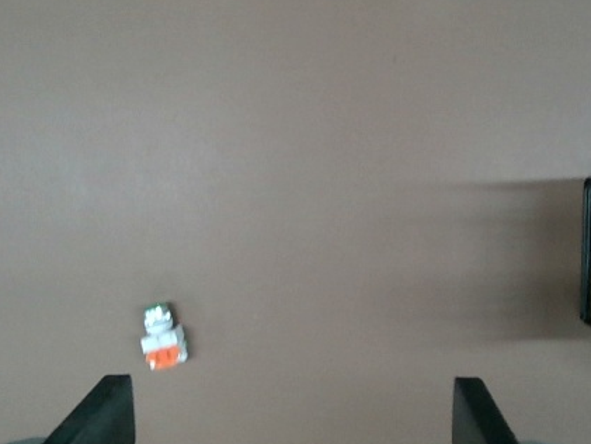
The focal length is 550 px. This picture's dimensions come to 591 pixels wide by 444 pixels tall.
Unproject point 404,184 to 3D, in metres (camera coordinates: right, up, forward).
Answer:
(0.118, 0.040, 0.577)

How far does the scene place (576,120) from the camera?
56.6cm

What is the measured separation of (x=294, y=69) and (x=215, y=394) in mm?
358

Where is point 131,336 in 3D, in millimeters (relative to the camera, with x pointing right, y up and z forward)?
(-175, -122, 598)

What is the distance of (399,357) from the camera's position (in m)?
0.587

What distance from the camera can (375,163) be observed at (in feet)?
1.895

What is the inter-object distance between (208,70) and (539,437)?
535mm

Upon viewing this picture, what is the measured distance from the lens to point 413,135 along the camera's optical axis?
1.884 feet

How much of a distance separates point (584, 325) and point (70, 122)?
0.595 meters

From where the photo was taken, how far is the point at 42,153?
1.940ft

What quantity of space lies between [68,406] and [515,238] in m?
0.516

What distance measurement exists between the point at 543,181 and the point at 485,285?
0.129 meters

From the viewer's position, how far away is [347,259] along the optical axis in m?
0.584

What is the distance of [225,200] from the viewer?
0.587 metres

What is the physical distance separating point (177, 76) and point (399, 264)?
0.311 meters

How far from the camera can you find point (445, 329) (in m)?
0.583

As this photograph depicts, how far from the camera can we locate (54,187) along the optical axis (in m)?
0.593

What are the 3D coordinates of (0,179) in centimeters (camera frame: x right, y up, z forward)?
(-31.4, 4.6, 59.5)
